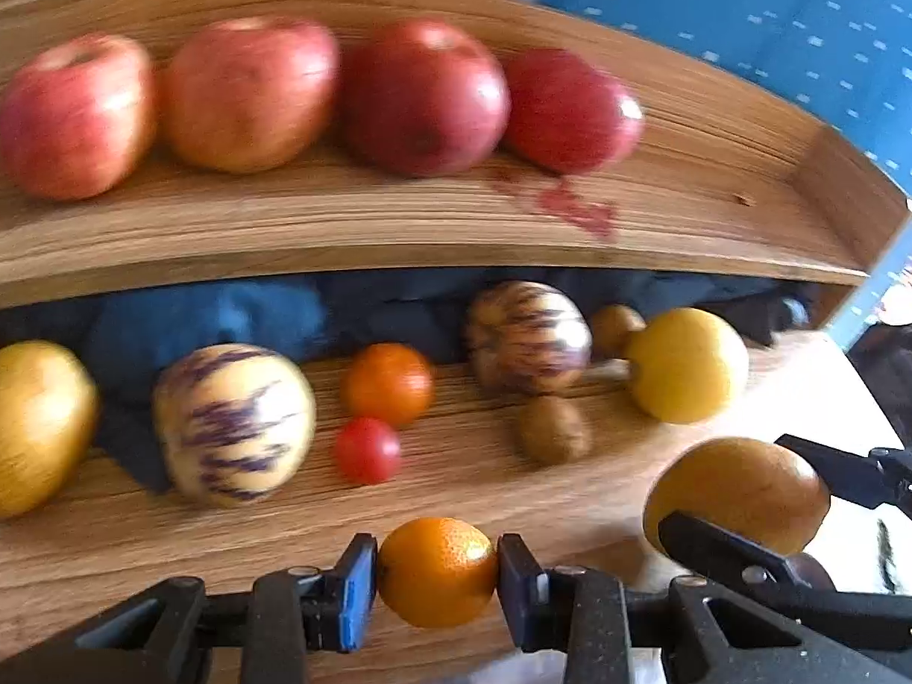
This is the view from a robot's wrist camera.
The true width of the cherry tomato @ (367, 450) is twenty-three millimetres.
